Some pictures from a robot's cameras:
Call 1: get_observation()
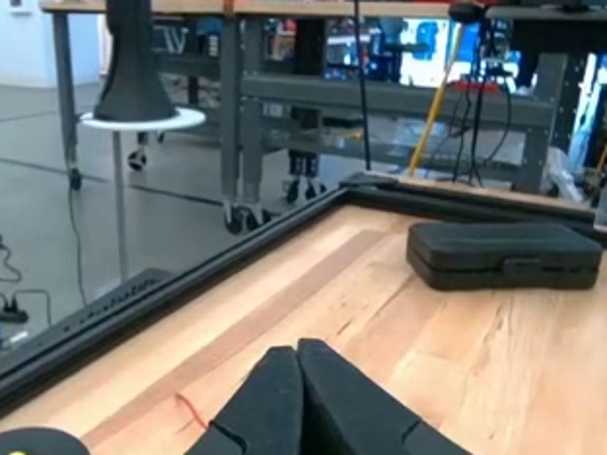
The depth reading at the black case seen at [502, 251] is 0.58 m.
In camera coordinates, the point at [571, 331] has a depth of 0.52 m.
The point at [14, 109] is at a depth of 5.17 m.
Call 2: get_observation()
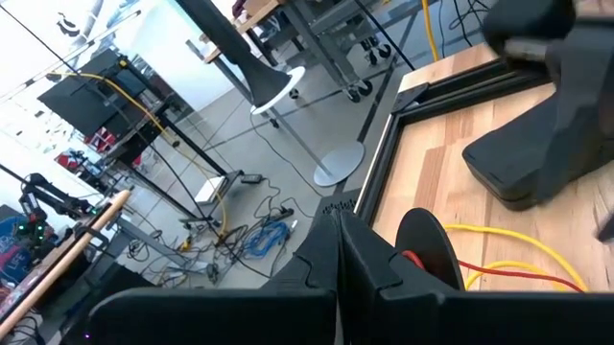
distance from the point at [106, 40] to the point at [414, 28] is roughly 4.93 m
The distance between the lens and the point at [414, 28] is 2.79 m.
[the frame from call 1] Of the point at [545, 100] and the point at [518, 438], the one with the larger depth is the point at [545, 100].
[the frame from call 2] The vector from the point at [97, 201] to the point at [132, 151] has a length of 0.43 m.
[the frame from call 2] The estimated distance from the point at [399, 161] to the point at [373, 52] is 2.60 m.
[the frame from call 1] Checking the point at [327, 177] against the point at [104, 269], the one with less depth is the point at [104, 269].
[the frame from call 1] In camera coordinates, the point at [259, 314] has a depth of 0.51 m.
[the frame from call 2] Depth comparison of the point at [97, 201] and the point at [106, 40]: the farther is the point at [106, 40].
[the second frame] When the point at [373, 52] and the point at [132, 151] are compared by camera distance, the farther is the point at [373, 52].
